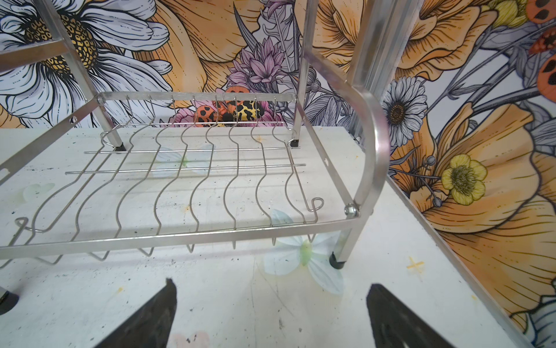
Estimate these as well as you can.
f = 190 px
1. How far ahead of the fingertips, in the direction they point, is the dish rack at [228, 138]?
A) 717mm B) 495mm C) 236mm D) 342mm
D
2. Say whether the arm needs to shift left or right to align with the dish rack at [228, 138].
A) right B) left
B
